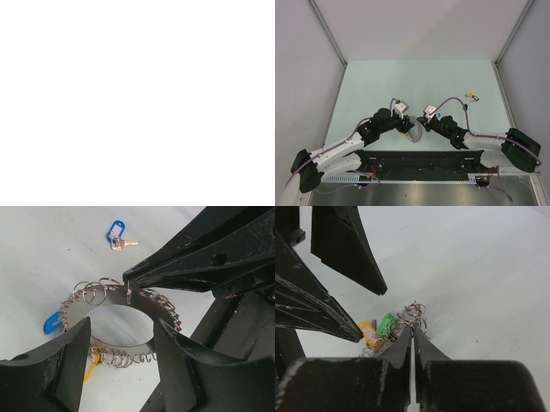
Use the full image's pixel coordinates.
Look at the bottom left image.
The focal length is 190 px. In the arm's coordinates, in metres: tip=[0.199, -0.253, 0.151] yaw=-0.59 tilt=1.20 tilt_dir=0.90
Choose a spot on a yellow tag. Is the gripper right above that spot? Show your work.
Yellow tag: at (91, 369)
Where the gripper would land: (105, 340)
Error right in the image ≈ -0.018 m
Error up in the image ≈ -0.040 m
Image right, in the arm's axes = (cos(yaw), sin(yaw)) = (cos(-0.59), sin(-0.59)) = (0.831, -0.556)
Image up, in the arm's axes = (-sin(yaw), cos(yaw)) = (0.556, 0.831)
Move = error right × image right + error up × image up = -0.018 × (0.831, -0.556) + (-0.040) × (0.556, 0.831) = (-0.037, -0.023) m
Goal = tip + move = (0.199, -0.253) + (-0.037, -0.023) = (0.162, -0.276) m
Distance to move = √((-0.037)² + (-0.023)²) = 0.044 m
Lined up (within 0.02 m)? 0.044 ≥ 0.02, so no
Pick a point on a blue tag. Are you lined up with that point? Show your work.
Blue tag: at (51, 323)
Where the gripper would land: (105, 340)
Error right in the image ≈ -0.077 m
Error up in the image ≈ 0.021 m
Image right, in the arm's axes = (cos(yaw), sin(yaw)) = (cos(-0.59), sin(-0.59)) = (0.831, -0.556)
Image up, in the arm's axes = (-sin(yaw), cos(yaw)) = (0.556, 0.831)
Move = error right × image right + error up × image up = -0.077 × (0.831, -0.556) + 0.021 × (0.556, 0.831) = (-0.052, 0.060) m
Goal = tip + move = (0.199, -0.253) + (-0.052, 0.060) = (0.147, -0.193) m
Distance to move = √((-0.052)² + 0.060²) = 0.079 m
Lined up (within 0.02 m)? 0.079 ≥ 0.02, so no
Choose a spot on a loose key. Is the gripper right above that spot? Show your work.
Loose key: at (124, 243)
Where the gripper would land: (105, 340)
Error right in the image ≈ 0.030 m
Error up in the image ≈ 0.169 m
Image right, in the arm's axes = (cos(yaw), sin(yaw)) = (cos(-0.59), sin(-0.59)) = (0.831, -0.556)
Image up, in the arm's axes = (-sin(yaw), cos(yaw)) = (0.556, 0.831)
Move = error right × image right + error up × image up = 0.030 × (0.831, -0.556) + 0.169 × (0.556, 0.831) = (0.119, 0.124) m
Goal = tip + move = (0.199, -0.253) + (0.119, 0.124) = (0.318, -0.129) m
Distance to move = √(0.119² + 0.124²) = 0.172 m
Lined up (within 0.02 m)? 0.172 ≥ 0.02, so no
